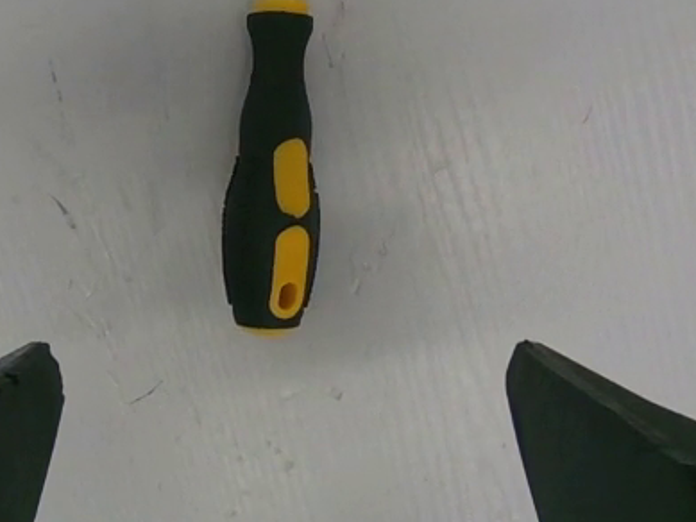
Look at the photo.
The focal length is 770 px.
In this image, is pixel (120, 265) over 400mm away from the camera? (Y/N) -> N
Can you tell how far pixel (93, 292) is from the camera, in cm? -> 26cm
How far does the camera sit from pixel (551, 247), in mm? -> 265mm
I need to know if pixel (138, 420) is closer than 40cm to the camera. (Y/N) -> Y
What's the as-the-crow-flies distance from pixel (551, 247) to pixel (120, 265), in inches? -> 6in
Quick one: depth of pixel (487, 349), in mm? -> 271mm
